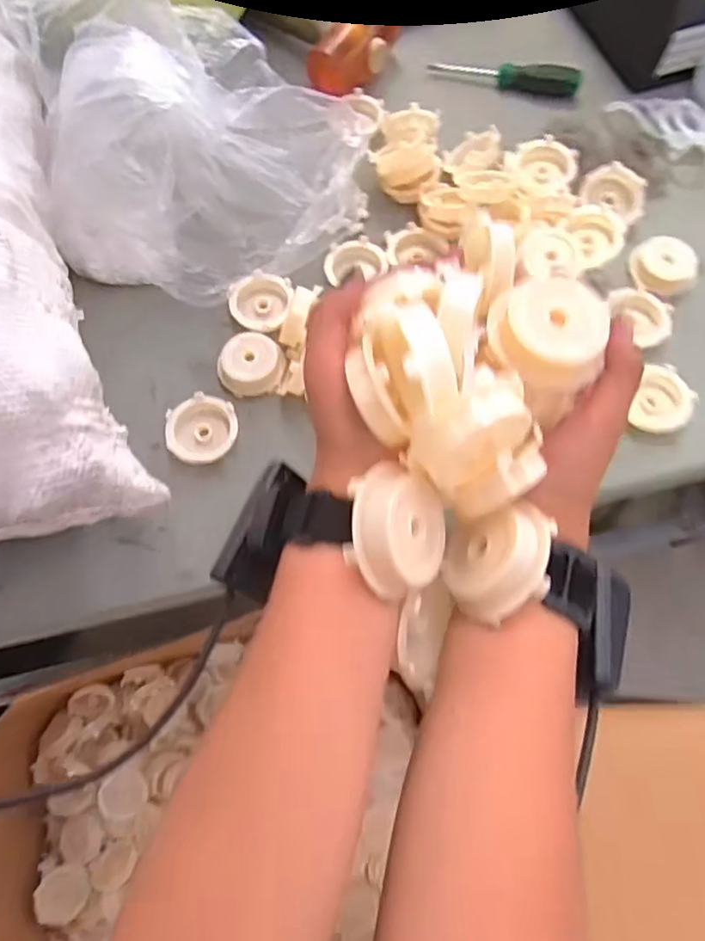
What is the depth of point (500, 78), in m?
0.629
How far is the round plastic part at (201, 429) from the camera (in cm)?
50.4
